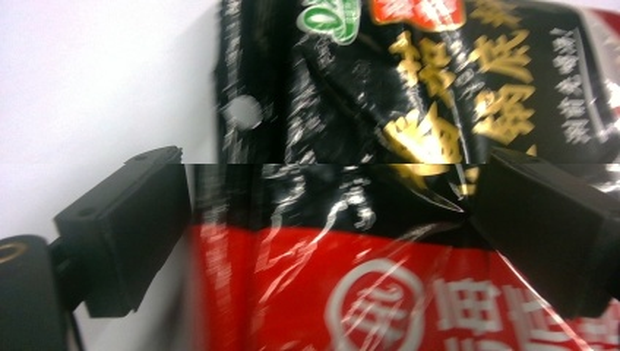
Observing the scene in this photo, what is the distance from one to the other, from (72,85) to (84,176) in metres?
0.037

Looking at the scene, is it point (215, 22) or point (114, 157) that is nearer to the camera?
point (114, 157)

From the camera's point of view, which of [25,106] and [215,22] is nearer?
[25,106]

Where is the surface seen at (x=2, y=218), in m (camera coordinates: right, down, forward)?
(-0.097, 0.013, 0.099)

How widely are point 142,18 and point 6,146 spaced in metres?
0.070

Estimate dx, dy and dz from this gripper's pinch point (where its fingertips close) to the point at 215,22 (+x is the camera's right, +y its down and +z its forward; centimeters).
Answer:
(-4.7, -6.3, 3.2)

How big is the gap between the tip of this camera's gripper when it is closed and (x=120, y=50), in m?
0.095

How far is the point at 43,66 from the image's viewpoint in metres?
0.119

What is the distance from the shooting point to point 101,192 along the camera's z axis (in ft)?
0.216

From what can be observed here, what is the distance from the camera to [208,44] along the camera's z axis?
135 millimetres

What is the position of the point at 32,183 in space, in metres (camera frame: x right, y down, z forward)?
(-0.092, 0.003, 0.104)

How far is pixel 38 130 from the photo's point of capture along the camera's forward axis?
11.0cm

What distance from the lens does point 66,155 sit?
10.9 centimetres

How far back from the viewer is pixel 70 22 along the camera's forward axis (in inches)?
5.05

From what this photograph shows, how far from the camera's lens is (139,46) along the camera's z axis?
128mm

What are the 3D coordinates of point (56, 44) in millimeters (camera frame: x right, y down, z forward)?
(-99, -51, 123)

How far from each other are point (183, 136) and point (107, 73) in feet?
0.132

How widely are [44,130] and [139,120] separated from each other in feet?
0.102

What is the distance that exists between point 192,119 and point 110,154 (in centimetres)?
3.1

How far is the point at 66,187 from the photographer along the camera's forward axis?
0.105m

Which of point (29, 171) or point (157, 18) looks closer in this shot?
point (29, 171)

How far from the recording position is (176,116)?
120 mm
